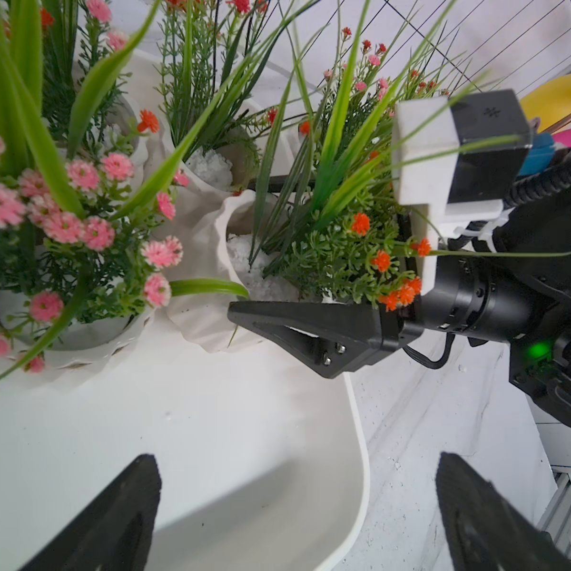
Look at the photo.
<question>What's the along-axis gap between the gripper tips and the orange-flowered potted gypsophila seen at (204, 320)?</question>
<answer>11.5 cm</answer>
<question>left or right of the gripper, the orange-flowered potted gypsophila seen at (204, 320)?</question>
<answer>left</answer>
